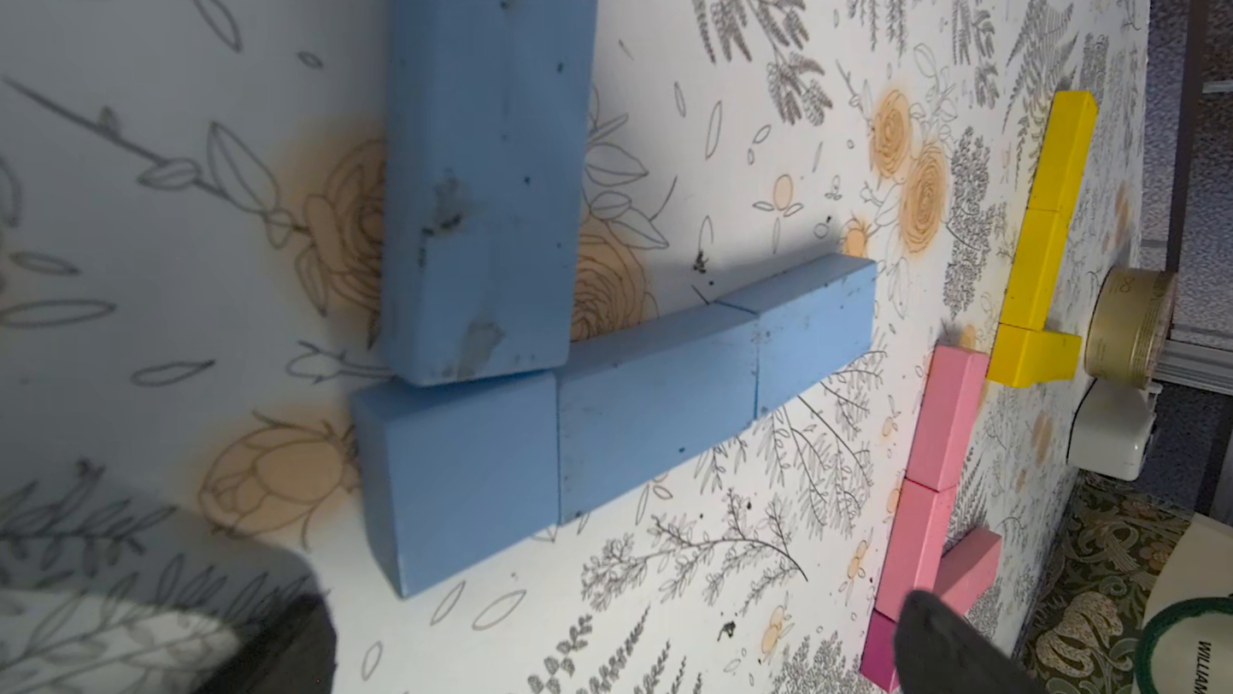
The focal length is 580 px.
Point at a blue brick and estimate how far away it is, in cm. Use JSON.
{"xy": [658, 386], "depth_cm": 12.0}
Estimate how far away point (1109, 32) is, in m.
0.359
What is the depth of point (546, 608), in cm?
13.1
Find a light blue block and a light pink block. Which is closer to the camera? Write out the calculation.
Light blue block: at (492, 12), depth ≈ 8.1 cm
Light pink block: at (954, 386), depth ≈ 25.4 cm
Depths: 8.1 < 25.4
Closer to the camera: light blue block
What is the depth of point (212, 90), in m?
0.074
